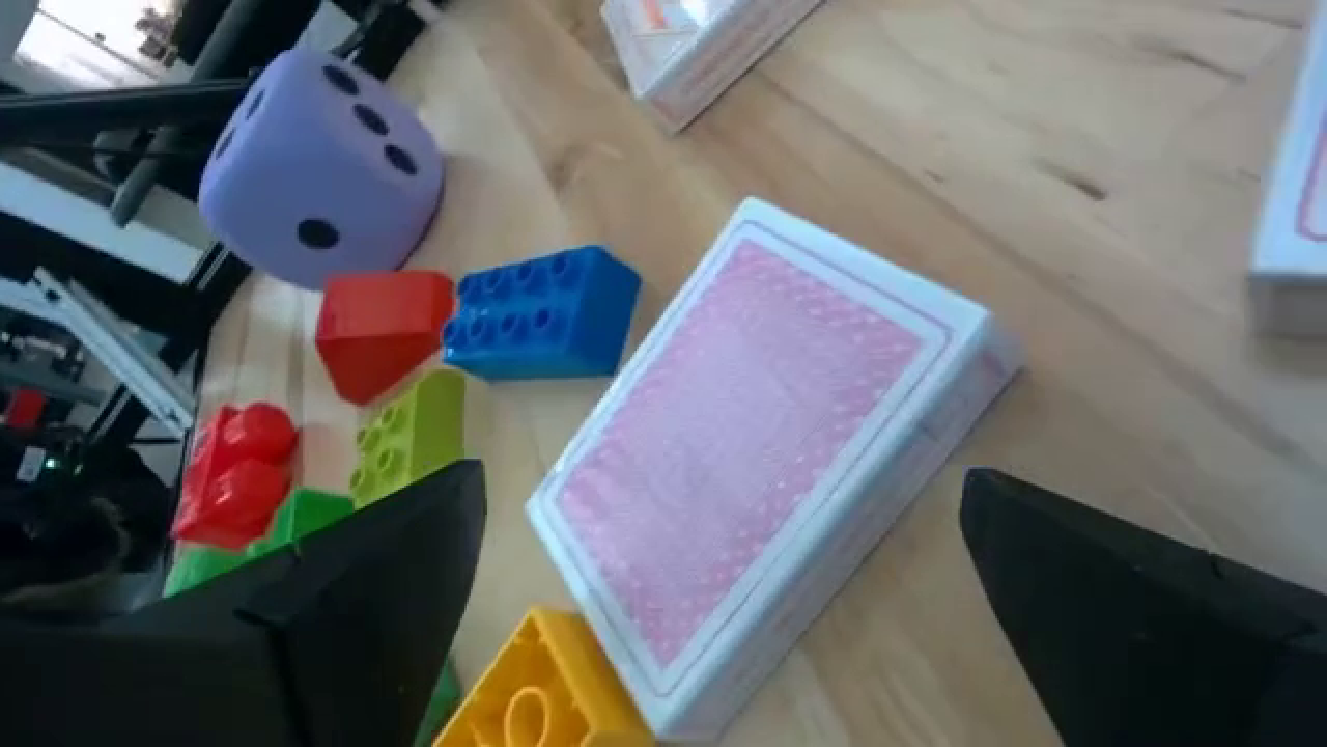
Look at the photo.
Prompt: Quick check: width of the pink-backed card deck at (809, 382)?
Response: 9.0 centimetres

Prompt: Which of the pink-backed card deck at (809, 382) and the purple die is the camera farther from?
Response: the purple die

